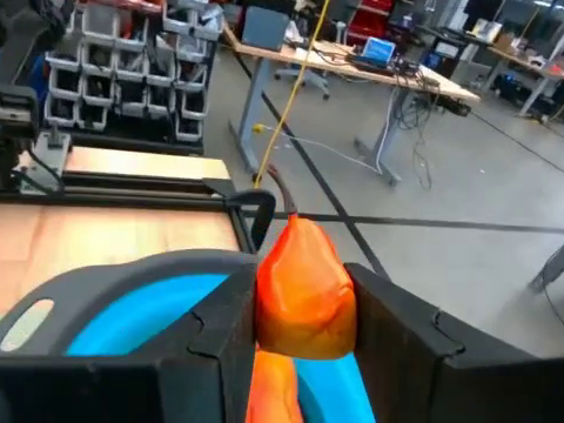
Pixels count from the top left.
Measured from the camera, the closer of the surface at (428,269) and the surface at (398,99) is the surface at (428,269).
From where the picture was taken, the surface at (240,193) is about 0.7 m away.
Between the surface at (454,190) and the surface at (396,80), the one lying at greater depth is the surface at (454,190).
The surface at (291,165) is at a depth of 2.8 m.
The surface at (393,129) has a depth from the camera of 2.9 m.
The segment joining the surface at (428,269) and the surface at (396,80) has a length of 1.2 m.
The distance from the surface at (240,193) to the surface at (454,190) is 3.0 m.
